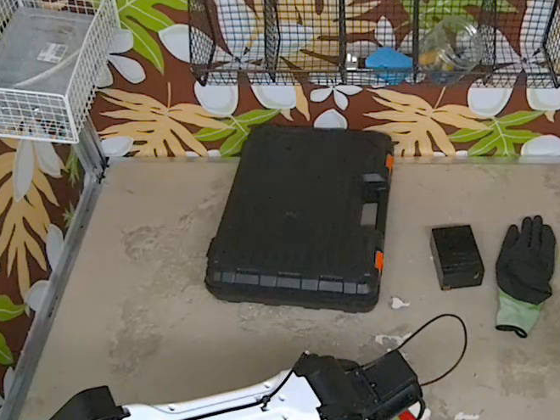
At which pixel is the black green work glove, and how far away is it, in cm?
(525, 265), 105.9 cm
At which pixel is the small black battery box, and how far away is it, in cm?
(459, 266), 101.3 cm
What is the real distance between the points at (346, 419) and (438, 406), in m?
0.37
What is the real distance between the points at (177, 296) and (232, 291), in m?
0.12
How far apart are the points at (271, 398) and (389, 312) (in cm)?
49.2
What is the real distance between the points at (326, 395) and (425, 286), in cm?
48.5
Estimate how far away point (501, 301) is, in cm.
100.1
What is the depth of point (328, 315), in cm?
102.2
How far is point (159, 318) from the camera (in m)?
1.02
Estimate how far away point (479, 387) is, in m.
0.93
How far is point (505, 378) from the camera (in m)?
0.95
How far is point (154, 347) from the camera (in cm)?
97.3
